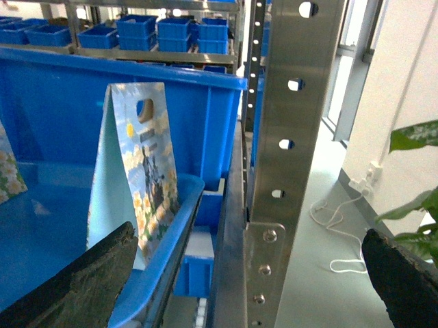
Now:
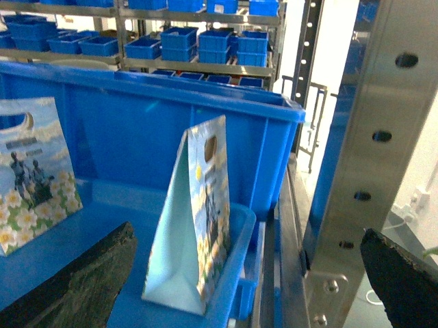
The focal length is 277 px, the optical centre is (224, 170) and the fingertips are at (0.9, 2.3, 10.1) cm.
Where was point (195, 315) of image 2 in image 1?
[137, 270]
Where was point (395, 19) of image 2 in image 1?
out of view
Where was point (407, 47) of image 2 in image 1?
out of view
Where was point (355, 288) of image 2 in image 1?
[292, 236]
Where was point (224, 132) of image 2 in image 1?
[163, 98]
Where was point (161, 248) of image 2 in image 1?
[99, 208]
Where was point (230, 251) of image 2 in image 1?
[176, 213]
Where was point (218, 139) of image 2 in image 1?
[156, 104]
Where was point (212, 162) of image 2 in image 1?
[149, 125]
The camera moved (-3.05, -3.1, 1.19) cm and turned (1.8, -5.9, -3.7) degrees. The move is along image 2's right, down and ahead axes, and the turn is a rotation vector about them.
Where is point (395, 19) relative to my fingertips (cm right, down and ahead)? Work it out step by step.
Same point in image 1: out of view, so can't triangulate
Depth ≈ 16.1 cm
Right of the camera = (x − centre x) × depth ÷ focal length = (395 − 224) × 16.1 ÷ 277 = 9.9 cm
Down from the camera = (y − centre y) × depth ÷ focal length = (19 − 170) × 16.1 ÷ 277 = -8.8 cm
Offset = (right, down, depth) − fingertips = (9.9, -8.8, 16.1) − (0.9, 2.3, 10.1) = (9.0, -11.1, 6.0) cm
Between the fingers? no
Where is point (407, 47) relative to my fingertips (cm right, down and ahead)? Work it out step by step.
Same point in image 1: out of view, so can't triangulate
Depth ≈ 16.5 cm
Right of the camera = (x − centre x) × depth ÷ focal length = (407 − 224) × 16.5 ÷ 277 = 10.9 cm
Down from the camera = (y − centre y) × depth ÷ focal length = (47 − 170) × 16.5 ÷ 277 = -7.3 cm
Offset = (right, down, depth) − fingertips = (10.9, -7.3, 16.5) − (0.9, 2.3, 10.1) = (10.0, -9.6, 6.4) cm
Between the fingers? no
